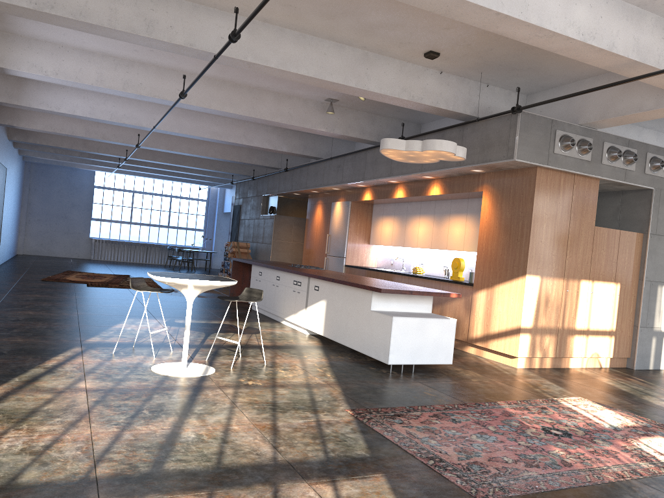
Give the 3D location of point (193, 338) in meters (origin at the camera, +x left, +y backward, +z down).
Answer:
(2.15, -7.59, 1.02)

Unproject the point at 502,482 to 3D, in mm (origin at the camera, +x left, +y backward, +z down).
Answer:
(-918, -3594, 1384)

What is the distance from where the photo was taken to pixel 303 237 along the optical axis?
52.6 feet

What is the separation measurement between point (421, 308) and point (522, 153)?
2377mm

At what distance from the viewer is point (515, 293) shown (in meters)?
7.79

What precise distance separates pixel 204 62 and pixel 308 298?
12.8ft

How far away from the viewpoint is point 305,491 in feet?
10.5

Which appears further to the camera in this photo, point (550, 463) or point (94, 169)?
point (94, 169)

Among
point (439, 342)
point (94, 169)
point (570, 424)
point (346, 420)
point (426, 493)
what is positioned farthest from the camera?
point (94, 169)

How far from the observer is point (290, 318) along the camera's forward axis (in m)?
9.41

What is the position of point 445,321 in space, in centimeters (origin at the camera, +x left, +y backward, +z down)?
(-107, -688, 72)

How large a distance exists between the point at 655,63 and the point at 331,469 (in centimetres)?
501

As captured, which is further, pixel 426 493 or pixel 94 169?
pixel 94 169

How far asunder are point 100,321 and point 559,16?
23.0 feet

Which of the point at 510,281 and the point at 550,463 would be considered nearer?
the point at 550,463

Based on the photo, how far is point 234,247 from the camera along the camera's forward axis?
53.8 feet

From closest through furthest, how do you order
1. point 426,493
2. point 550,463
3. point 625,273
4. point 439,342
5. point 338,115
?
point 426,493
point 550,463
point 439,342
point 625,273
point 338,115

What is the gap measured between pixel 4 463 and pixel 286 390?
2.56 metres

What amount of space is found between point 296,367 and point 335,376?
20.7 inches

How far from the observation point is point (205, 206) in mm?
25381

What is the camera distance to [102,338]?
7.03 meters

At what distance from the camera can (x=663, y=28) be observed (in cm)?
573

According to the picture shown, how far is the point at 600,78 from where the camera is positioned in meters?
7.51
